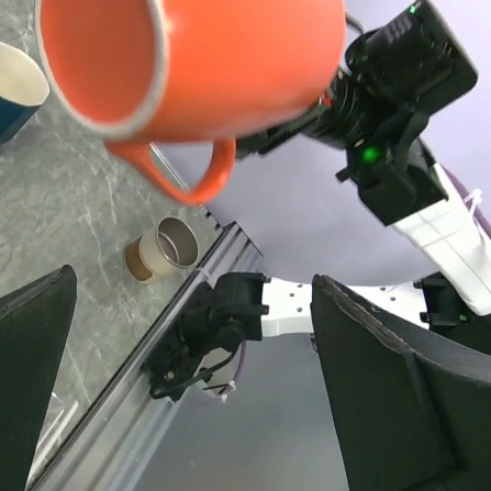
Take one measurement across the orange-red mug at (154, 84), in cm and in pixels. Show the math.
True size ≈ 10.9 cm
Endpoints: (52, 84), (328, 84)
Size in pixels = 328 − 52 = 276 px
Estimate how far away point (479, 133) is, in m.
0.646
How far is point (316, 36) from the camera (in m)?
0.158
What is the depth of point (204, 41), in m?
0.124
